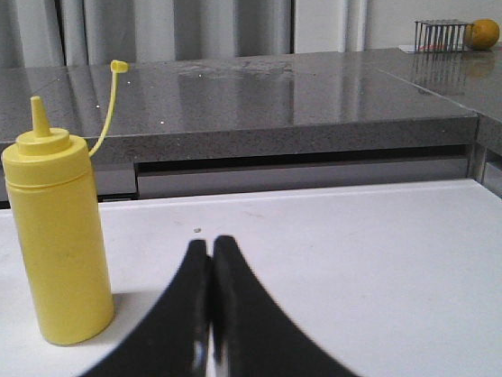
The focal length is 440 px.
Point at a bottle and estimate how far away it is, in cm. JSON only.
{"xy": [50, 185], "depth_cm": 31.6}
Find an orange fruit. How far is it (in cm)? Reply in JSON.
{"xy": [480, 38], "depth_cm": 101.5}
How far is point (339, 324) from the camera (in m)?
0.37
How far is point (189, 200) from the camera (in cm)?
60.0
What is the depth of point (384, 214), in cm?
53.8
